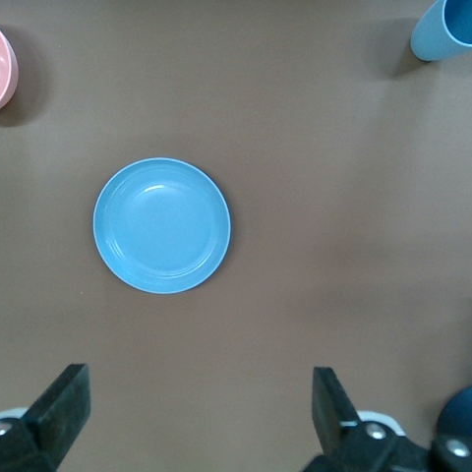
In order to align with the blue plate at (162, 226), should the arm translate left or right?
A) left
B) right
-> A)
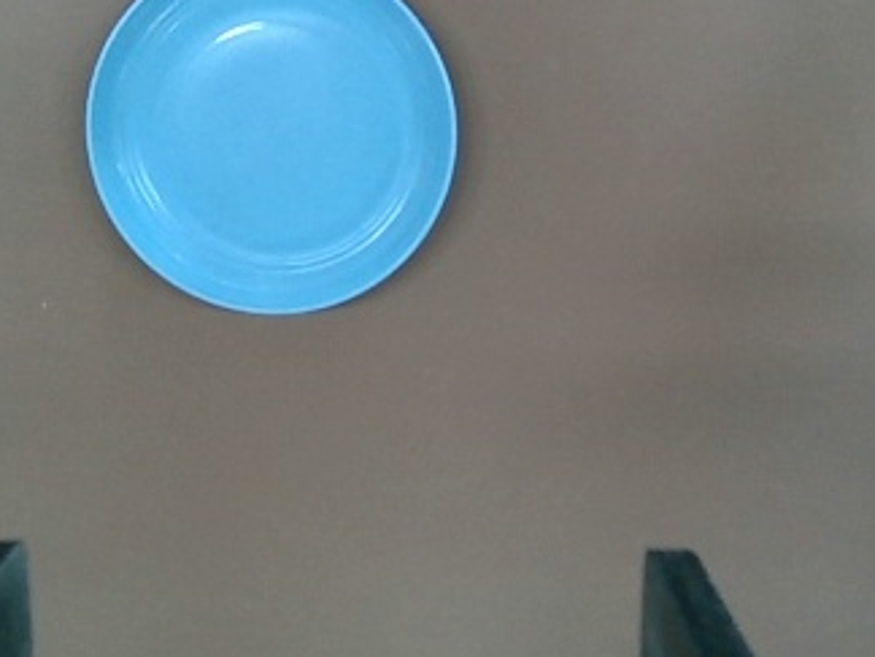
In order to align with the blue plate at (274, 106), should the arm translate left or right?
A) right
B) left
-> B)
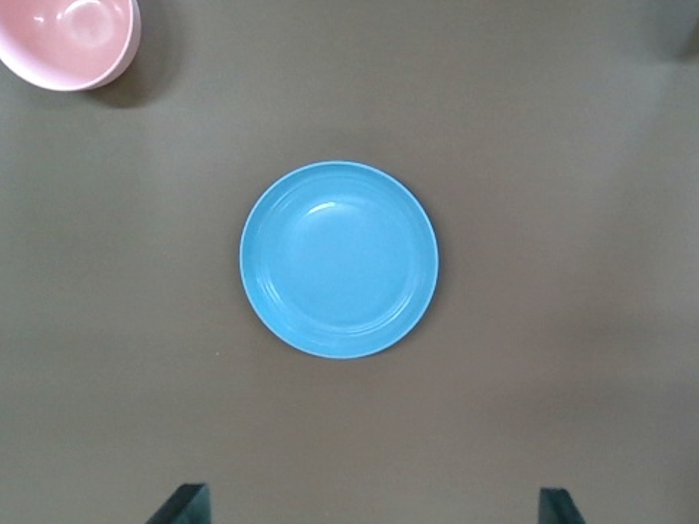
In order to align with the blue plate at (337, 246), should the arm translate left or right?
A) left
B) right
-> A)
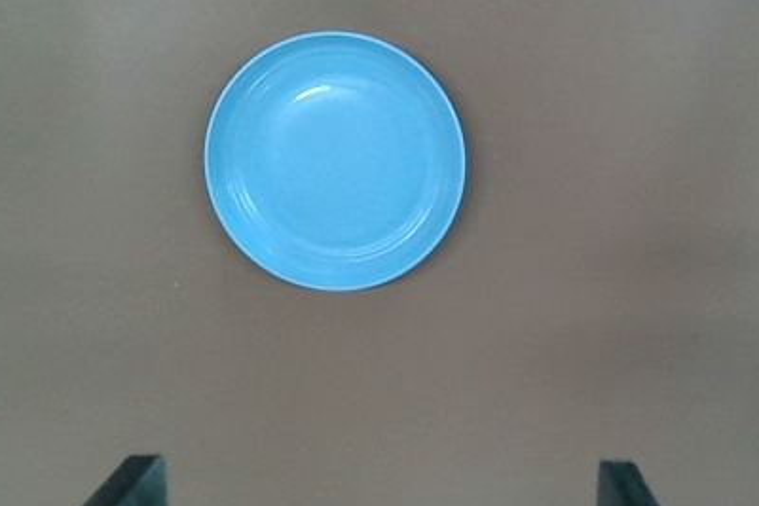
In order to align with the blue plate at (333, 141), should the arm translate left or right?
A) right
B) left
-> B)
